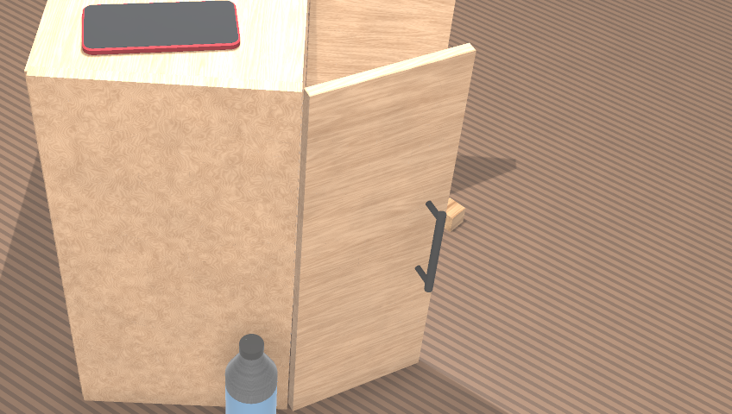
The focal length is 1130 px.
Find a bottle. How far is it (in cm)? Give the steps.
Position in the image: (251, 379)
Opposite edges: (225, 373), (276, 373)
Size in the image = 276 - 225 = 51 px
Actual size ~ 6.2 cm
Distance = focal length * actual size / size in the image = 1130 * 6.2 / 51 = 137.4 cm
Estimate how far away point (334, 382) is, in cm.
153.1
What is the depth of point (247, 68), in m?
1.151
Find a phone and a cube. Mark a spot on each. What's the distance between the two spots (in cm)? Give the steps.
Phone: at (160, 28), depth ~ 117.3 cm
Cube: at (454, 215), depth ~ 176.8 cm
Gap in the image plane ~ 40.3 cm
Depth gap = 176.8 - 117.3 = 59.5 cm
Total distance = sqrt(gap in the image plane**2 + depth gap**2) = sqrt(40.3**2 + 59.5**2) = 71.9 cm
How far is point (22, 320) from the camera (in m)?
1.605
